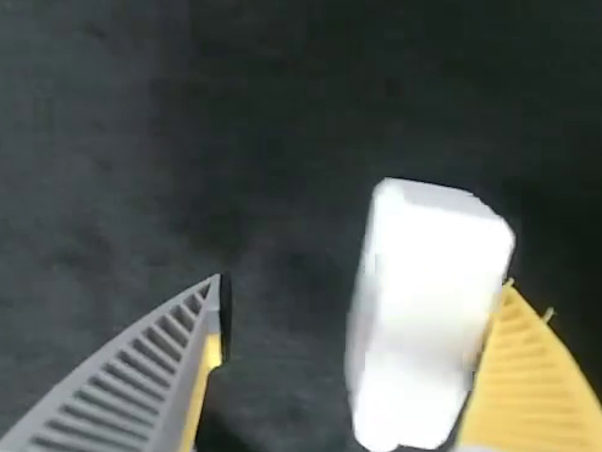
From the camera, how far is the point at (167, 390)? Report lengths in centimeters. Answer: Roughly 9.5 centimeters.
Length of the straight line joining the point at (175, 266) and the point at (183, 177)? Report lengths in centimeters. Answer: Around 2.3 centimeters, point to point.
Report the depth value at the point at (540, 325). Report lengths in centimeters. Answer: About 11.0 centimeters.
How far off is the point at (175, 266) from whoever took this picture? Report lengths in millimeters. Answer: Around 135 millimeters.
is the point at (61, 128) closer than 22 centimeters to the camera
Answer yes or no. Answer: yes
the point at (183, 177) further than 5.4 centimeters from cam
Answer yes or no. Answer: yes
